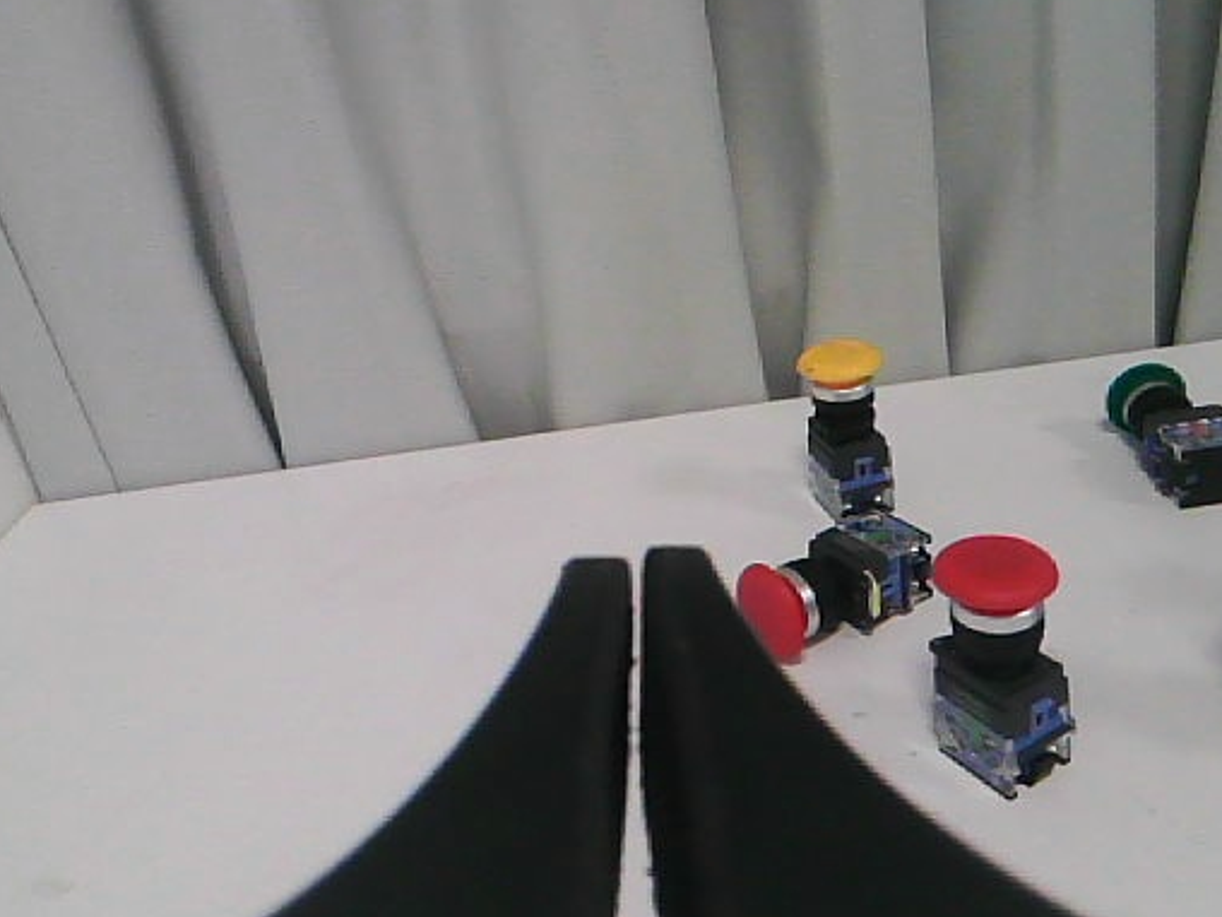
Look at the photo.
### What would you say the width of the red button at <999, 576> is (centimetres)? A rough figure will do.
4 cm

### How far is the red button at <999, 576> from where the picture was taken (centimetres)? A rough figure will do.
36 cm

